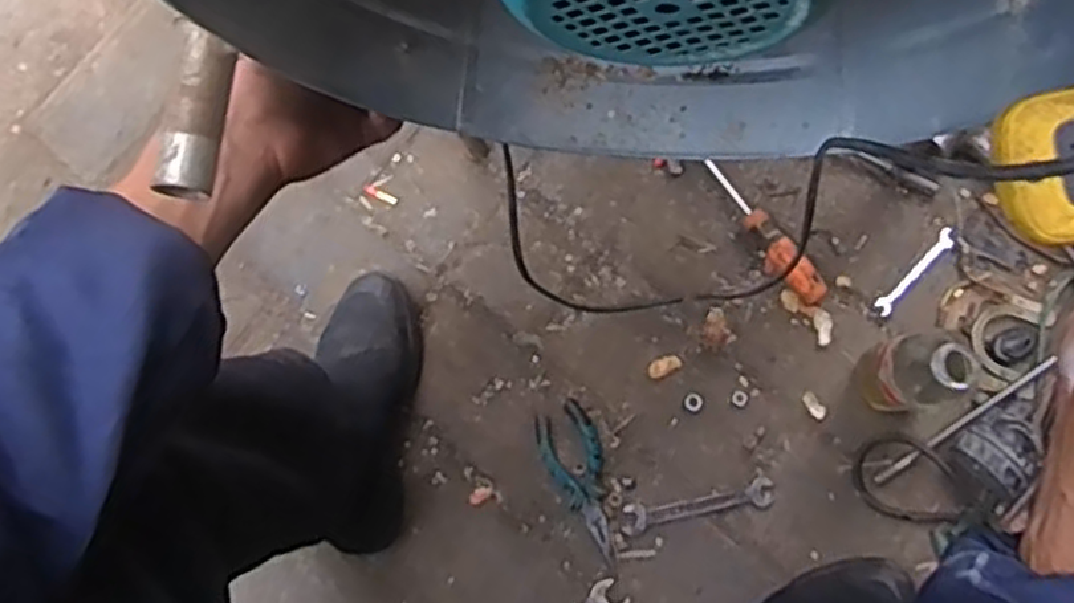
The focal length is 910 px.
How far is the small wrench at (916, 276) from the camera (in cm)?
91.7
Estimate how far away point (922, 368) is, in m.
0.746
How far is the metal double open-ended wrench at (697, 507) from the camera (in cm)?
86.0
